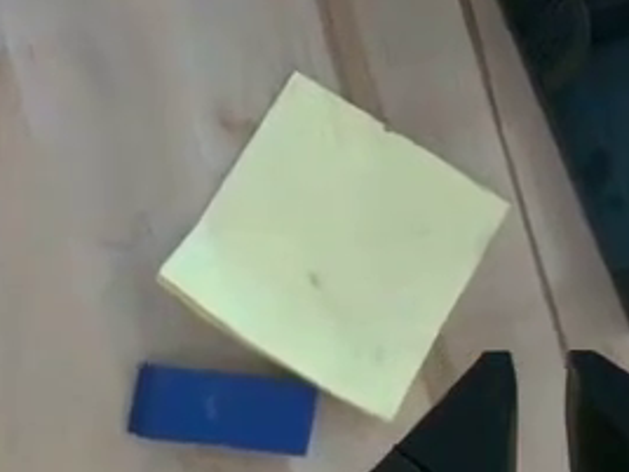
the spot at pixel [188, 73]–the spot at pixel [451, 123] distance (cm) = 7.9
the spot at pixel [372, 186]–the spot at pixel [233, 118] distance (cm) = 4.5
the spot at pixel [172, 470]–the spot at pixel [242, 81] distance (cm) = 11.4
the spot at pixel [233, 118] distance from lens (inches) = 9.3
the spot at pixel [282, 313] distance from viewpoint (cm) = 22.4
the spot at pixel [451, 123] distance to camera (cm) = 23.5
